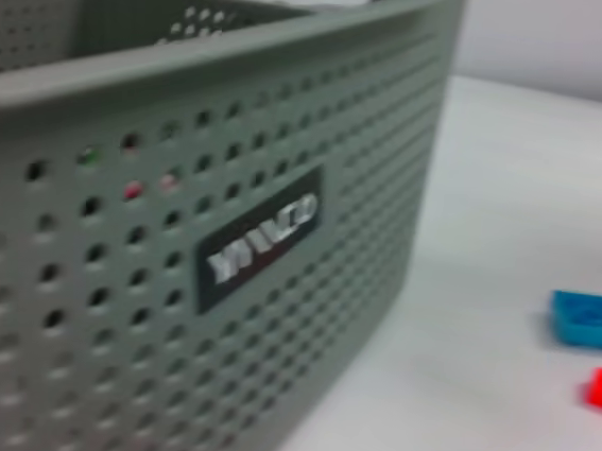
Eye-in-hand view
Between pixel [424, 415] and pixel [294, 36], the one more in the foreground is pixel [294, 36].
The direct distance between pixel [219, 87] and pixel [294, 36] works out to 21 millimeters.
The estimated depth of pixel [397, 161] from the camera is 252 millimeters.
The distance between the lens and pixel [267, 263] is 181 millimeters.
The distance from the camera to pixel [356, 146] comes out to 210 millimeters.
